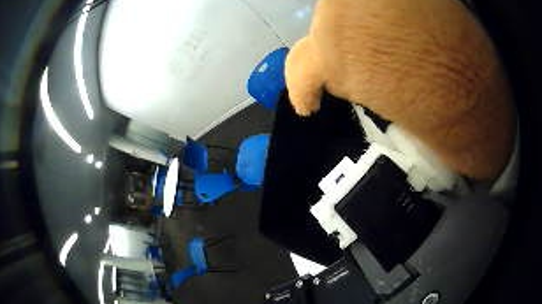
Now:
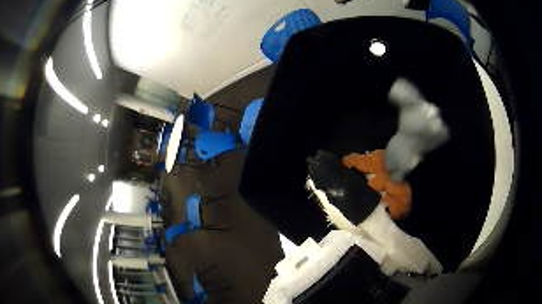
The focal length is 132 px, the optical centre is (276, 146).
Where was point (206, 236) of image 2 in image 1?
[214, 278]
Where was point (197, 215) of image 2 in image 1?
[203, 257]
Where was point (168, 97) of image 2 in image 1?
[158, 140]
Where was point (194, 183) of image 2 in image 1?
[195, 226]
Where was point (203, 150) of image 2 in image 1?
[201, 191]
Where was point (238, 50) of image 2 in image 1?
[224, 90]
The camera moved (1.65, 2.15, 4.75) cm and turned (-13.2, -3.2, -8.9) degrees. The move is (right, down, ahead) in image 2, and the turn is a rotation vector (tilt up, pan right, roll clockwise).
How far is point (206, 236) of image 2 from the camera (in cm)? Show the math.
Match in image 1: (214, 278)
Lens distortion: too large to triangulate
Depth by eye ≈ 191.6 cm
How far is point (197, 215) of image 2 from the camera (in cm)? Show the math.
Match in image 1: (203, 257)
Lens distortion: too large to triangulate
Depth by eye ≈ 139.1 cm
